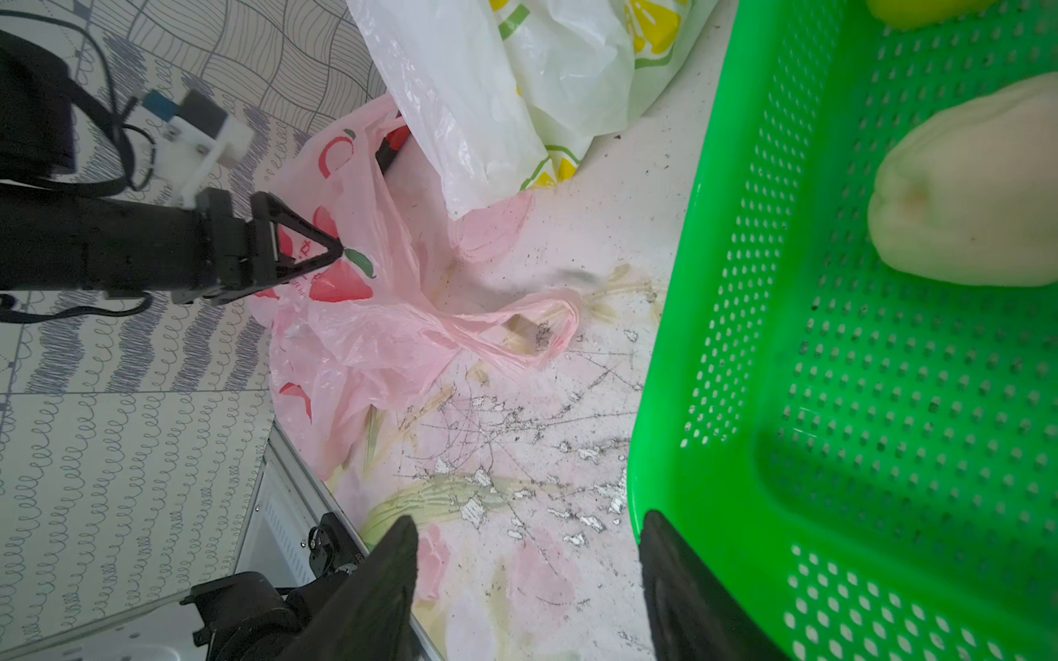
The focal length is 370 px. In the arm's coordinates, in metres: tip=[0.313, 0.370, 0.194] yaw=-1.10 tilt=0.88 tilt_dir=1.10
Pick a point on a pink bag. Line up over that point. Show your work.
Pink bag: pixel (365, 342)
Spot straight below the gripper: (632, 485)
Gap right in the picture: about -0.240 m
Gap up in the picture: about 0.080 m
Picture right, in the arm's axes = (cos(yaw), sin(yaw)) = (cos(-1.10), sin(-1.10)) = (0.454, -0.891)
Picture up, in the arm's axes = (-sin(yaw), cos(yaw)) = (0.891, 0.454)
Move = gap right * picture right + gap up * picture up = -0.240 * (0.454, -0.891) + 0.080 * (0.891, 0.454) = (-0.038, 0.250) m
Goal = tip + move = (0.313, 0.370) + (-0.038, 0.250) = (0.275, 0.620) m
Length of the move = sqrt((-0.038)^2 + 0.250^2) = 0.253 m
Already lined up (within 0.02 m)? 0.253 >= 0.02, so no
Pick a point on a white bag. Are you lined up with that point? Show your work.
White bag: pixel (512, 79)
Spot straight below the gripper: (632, 485)
Gap right in the picture: about -0.051 m
Gap up in the picture: about 0.201 m
Picture right, in the arm's axes = (cos(yaw), sin(yaw)) = (cos(-1.10), sin(-1.10)) = (0.454, -0.891)
Picture up, in the arm's axes = (-sin(yaw), cos(yaw)) = (0.891, 0.454)
Move = gap right * picture right + gap up * picture up = -0.051 * (0.454, -0.891) + 0.201 * (0.891, 0.454) = (0.156, 0.137) m
Goal = tip + move = (0.313, 0.370) + (0.156, 0.137) = (0.469, 0.507) m
Length of the move = sqrt(0.156^2 + 0.137^2) = 0.208 m
Lined up (within 0.02 m)? 0.208 >= 0.02, so no
